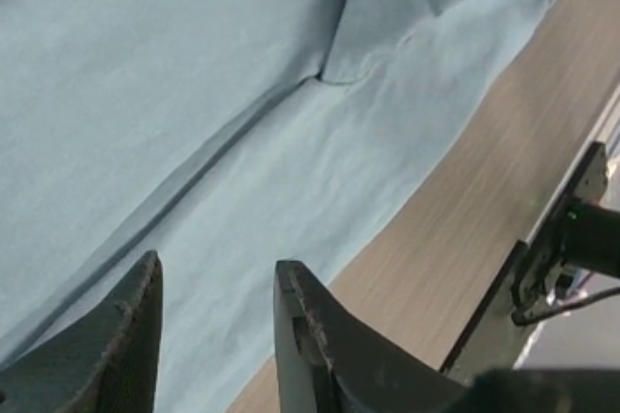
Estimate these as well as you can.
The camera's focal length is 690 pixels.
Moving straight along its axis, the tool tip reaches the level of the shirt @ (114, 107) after 0.12 m.
